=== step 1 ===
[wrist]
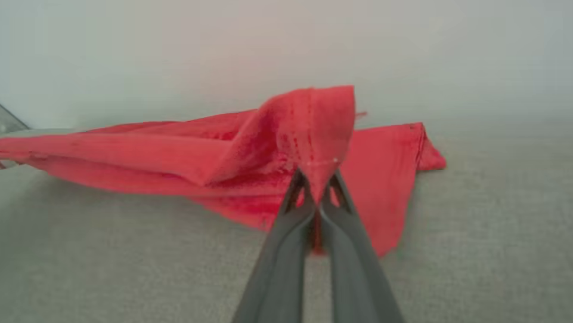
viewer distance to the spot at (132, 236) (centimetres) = 28
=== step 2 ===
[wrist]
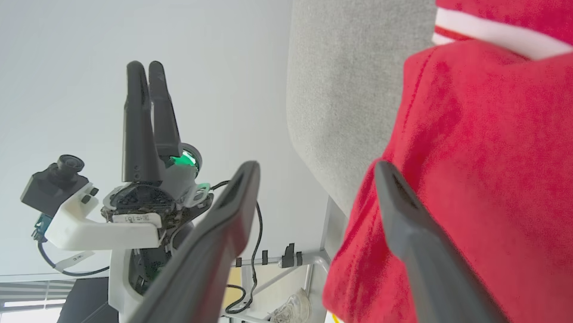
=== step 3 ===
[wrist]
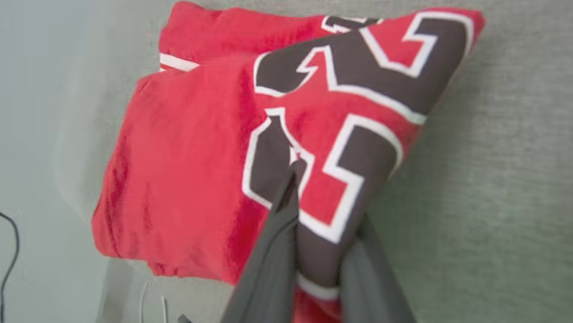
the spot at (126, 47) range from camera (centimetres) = 33
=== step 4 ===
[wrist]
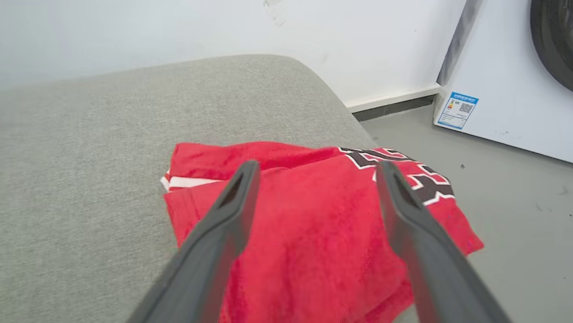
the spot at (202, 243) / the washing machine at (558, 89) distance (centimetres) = 94
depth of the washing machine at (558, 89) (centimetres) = 66
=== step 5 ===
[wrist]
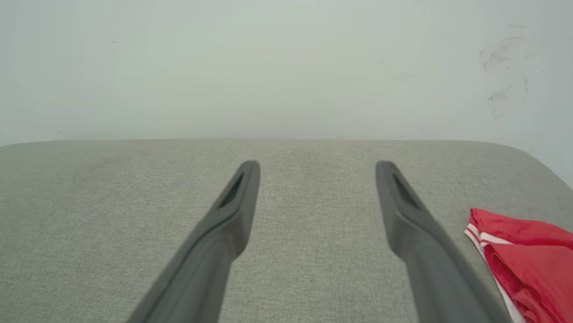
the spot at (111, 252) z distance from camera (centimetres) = 33
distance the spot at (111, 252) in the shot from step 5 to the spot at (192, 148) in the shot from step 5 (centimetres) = 24
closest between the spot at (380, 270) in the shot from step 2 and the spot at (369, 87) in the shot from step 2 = spot at (380, 270) in the shot from step 2
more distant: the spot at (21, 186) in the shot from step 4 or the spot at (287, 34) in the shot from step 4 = spot at (287, 34) in the shot from step 4
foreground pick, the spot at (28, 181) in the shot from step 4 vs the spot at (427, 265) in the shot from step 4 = spot at (427, 265) in the shot from step 4
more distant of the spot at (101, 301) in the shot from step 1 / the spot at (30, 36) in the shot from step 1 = spot at (30, 36) in the shot from step 1
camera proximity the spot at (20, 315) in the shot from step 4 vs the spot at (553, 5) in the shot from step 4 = spot at (20, 315) in the shot from step 4
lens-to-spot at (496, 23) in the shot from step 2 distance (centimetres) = 10
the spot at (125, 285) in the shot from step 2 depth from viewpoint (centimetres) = 25
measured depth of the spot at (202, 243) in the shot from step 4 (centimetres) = 8
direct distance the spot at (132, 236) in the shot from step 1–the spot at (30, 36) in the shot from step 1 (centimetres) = 48
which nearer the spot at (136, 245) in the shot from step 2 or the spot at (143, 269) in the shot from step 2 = spot at (136, 245) in the shot from step 2
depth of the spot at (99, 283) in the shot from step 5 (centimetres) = 30
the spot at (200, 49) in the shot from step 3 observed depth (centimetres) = 20
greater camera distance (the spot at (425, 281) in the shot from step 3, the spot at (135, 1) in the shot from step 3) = spot at (135, 1) in the shot from step 3
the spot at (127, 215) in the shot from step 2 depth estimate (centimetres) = 21
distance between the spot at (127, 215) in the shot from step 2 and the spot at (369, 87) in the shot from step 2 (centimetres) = 20
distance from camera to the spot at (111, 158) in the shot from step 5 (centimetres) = 52
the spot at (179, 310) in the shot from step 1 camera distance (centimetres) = 21
